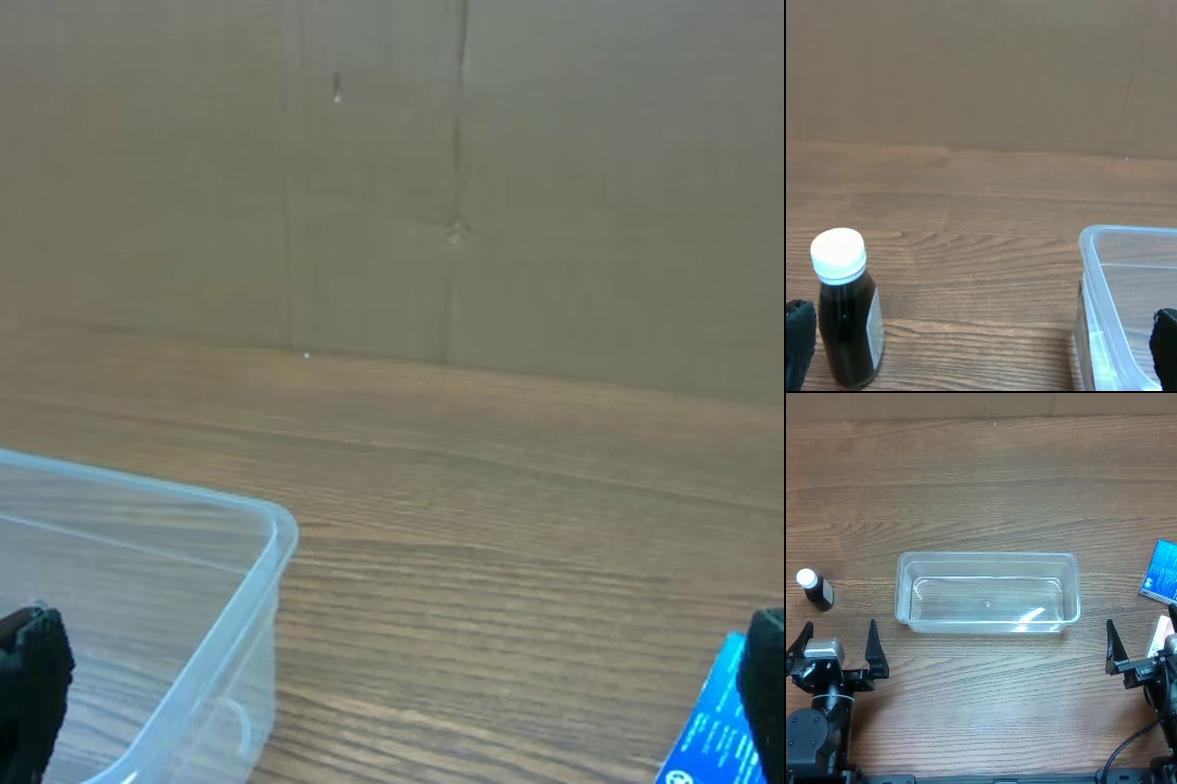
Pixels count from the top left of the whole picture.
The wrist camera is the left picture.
From the wrist cam's point of view, where is the blue box @ (711, 737) relative to the gripper's aim, horizontally and vertically? I need it in centimetres.
=> 12.0 cm right / 16.0 cm down
How far must I push the gripper forward so the fingertips line up with the blue box @ (711, 737)? I need it in centimetres.
=> 11.7 cm
